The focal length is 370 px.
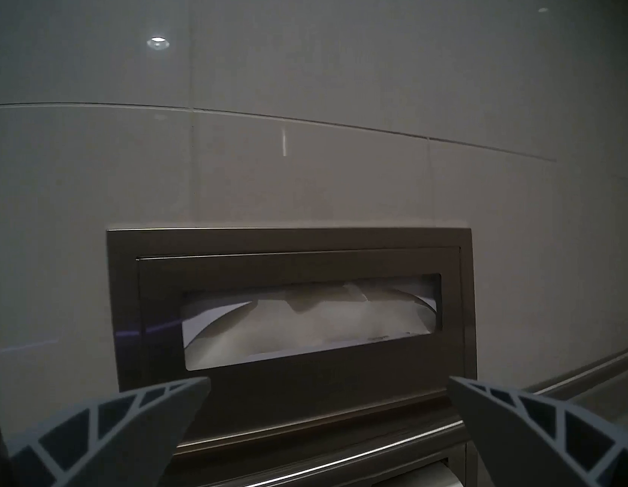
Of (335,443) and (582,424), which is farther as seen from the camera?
(335,443)

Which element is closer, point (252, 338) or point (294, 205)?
point (252, 338)

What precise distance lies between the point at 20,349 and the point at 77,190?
149mm

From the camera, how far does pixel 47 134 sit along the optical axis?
31.2cm

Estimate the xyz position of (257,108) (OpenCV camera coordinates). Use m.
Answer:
(-0.059, -0.144, 0.395)

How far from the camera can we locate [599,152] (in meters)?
0.676

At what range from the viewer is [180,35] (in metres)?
0.369

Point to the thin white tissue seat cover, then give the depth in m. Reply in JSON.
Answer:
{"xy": [304, 325], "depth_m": 0.395}

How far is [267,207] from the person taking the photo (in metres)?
0.390

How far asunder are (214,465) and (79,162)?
1.039 ft

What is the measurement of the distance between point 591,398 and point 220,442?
694mm

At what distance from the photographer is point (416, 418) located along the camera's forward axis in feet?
1.441

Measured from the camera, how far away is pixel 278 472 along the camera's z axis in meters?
0.310

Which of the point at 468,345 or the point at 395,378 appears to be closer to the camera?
the point at 395,378

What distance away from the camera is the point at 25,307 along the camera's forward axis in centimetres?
29.2

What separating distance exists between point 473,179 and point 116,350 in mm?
492

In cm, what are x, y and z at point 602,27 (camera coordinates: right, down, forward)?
(69.3, -54.0, 76.0)

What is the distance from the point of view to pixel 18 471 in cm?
5.5
